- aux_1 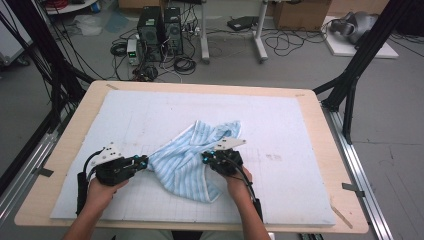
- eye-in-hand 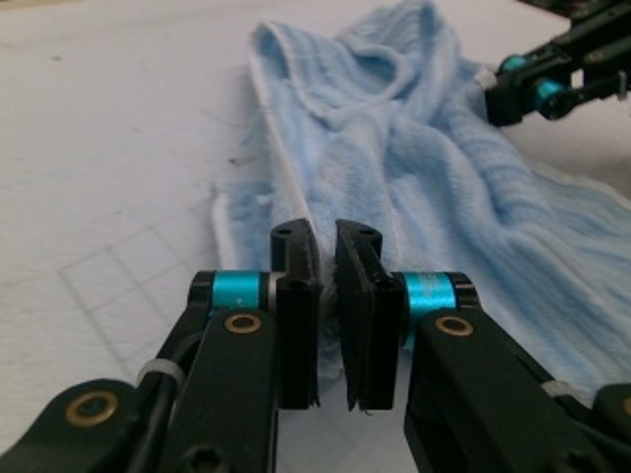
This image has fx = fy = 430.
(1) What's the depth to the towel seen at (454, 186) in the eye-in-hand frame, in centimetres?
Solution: 18.4
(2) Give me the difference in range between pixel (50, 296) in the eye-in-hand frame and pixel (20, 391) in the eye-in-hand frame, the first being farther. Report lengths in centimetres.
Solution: 2.4
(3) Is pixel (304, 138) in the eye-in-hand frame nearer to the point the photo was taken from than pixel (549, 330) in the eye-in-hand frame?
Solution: No.
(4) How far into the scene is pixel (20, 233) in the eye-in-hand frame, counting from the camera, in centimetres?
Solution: 16.4
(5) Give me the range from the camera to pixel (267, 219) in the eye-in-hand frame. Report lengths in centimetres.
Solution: 18.8
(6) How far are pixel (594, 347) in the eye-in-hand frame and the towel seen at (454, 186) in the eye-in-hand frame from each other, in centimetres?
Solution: 7.6
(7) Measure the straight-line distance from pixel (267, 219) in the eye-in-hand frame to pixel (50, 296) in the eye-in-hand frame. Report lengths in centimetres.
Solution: 9.0
